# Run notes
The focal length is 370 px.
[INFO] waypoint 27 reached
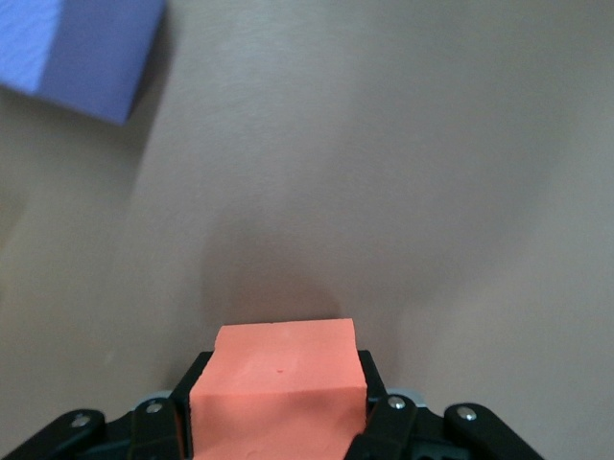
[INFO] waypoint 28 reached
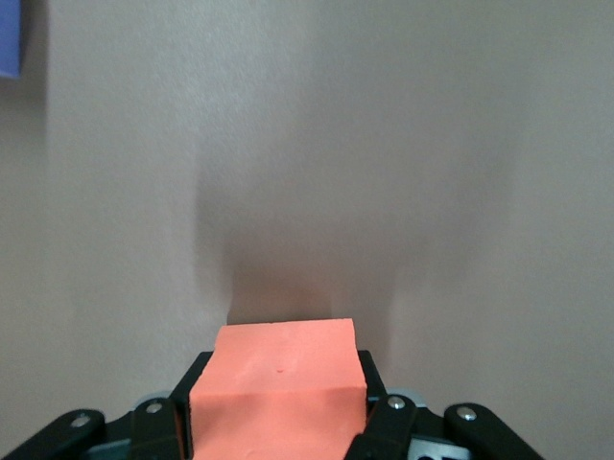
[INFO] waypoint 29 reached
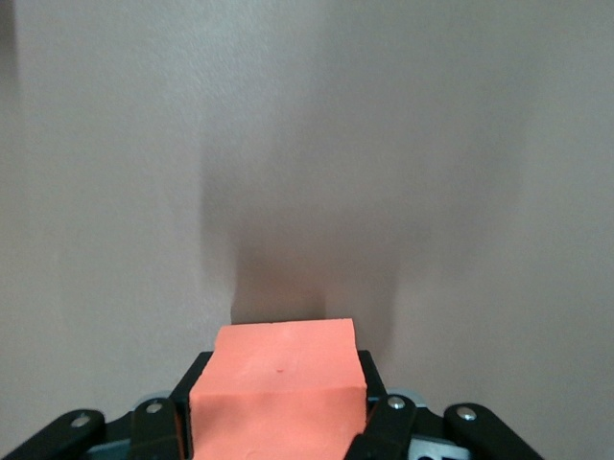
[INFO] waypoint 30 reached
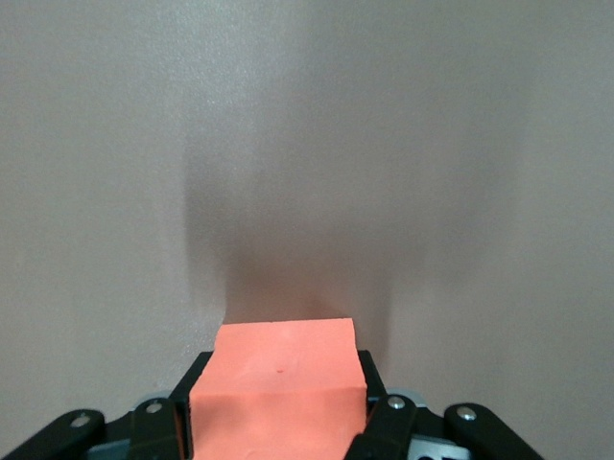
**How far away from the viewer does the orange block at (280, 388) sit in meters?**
Maybe 0.120 m.

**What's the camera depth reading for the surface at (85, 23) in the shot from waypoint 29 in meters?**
0.160 m or so.

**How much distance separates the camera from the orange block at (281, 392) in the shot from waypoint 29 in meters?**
Close to 0.118 m.

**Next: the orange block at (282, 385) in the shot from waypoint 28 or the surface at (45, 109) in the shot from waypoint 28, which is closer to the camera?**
The closer one is the orange block at (282, 385) in the shot from waypoint 28.

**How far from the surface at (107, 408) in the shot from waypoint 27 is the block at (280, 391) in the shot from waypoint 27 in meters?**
They're about 0.114 m apart.

